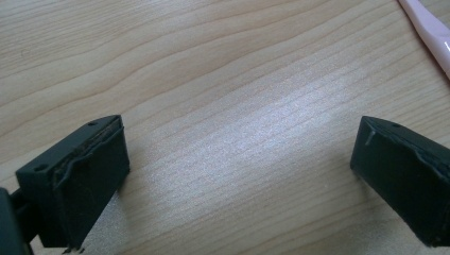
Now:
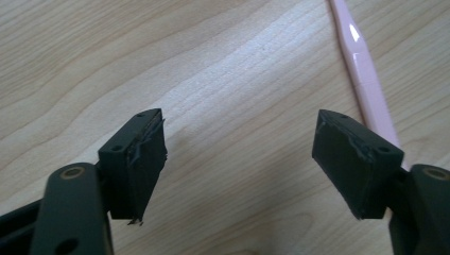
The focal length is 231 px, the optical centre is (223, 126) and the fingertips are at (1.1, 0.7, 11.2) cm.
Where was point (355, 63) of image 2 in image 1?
[443, 47]
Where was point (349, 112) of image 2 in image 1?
[441, 100]
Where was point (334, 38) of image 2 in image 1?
[410, 30]
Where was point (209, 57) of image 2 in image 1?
[277, 36]
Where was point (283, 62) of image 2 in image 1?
[354, 47]
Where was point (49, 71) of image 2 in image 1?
[111, 34]
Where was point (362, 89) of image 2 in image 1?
out of view
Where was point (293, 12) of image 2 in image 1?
[361, 7]
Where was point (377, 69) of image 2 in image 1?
out of view
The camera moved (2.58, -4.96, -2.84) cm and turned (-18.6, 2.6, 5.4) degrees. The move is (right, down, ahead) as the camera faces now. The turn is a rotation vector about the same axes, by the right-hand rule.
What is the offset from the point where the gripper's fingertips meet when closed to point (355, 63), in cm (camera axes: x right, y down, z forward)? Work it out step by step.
Match in image 1: (443, 47)
Lens distortion: small
Corrected for the turn = (443, 47) rotated by (18.6, -2.6, -5.4) degrees = (452, -70)
Disparity in y = -70 − 63 = -133 px
Pixels from centre = -70 − 126 = -196 px
Depth = (focal length × move down − pixels from centre × move ahead) ÷ disparity = (231 × (-4.96) − (-196) × (-2.84)) ÷ (-133) = (-1145.76 − 556.64) ÷ (-133) = -1702.4 ÷ (-133) = 12.8 cm
Right of the camera = (x − centre x) × depth ÷ focal length = (355 − 223) × 12.8 ÷ 231 = 7.3 cm
Down from the camera = (y − centre y) × depth ÷ focal length = (63 − 126) × 12.8 ÷ 231 = -3.5 cm
From the fingertips = (right, down, depth) − fingertips = (7.3, -3.5, 12.8) − (1.1, 0.7, 11.2) = (6.2, -4.2, 1.6) cm
Is that point where the fingertips would close? no
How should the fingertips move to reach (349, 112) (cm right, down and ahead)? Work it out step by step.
Match in image 1: (441, 100)
Lens distortion: small
Corrected for the turn = (441, 100) rotated by (18.6, -2.6, -5.4) degrees = (437, -1)
Disparity in y = -1 − 112 = -113 px
Pixels from centre = -1 − 126 = -127 px
Depth = (focal length × move down − pixels from centre × move ahead) ÷ disparity = (231 × (-4.96) − (-127) × (-2.84)) ÷ (-113) = (-1145.76 − 360.68) ÷ (-113) = -1506.44 ÷ (-113) = 13.3 cm
Right of the camera = (x − centre x) × depth ÷ focal length = (349 − 223) × 13.3 ÷ 231 = 7.3 cm
Down from the camera = (y − centre y) × depth ÷ focal length = (112 − 126) × 13.3 ÷ 231 = -0.8 cm
From the fingertips = (right, down, depth) − fingertips = (7.3, -0.8, 13.3) − (1.1, 0.7, 11.2) = (6.2, -1.5, 2.1) cm
Is that point where the fingertips would close? no
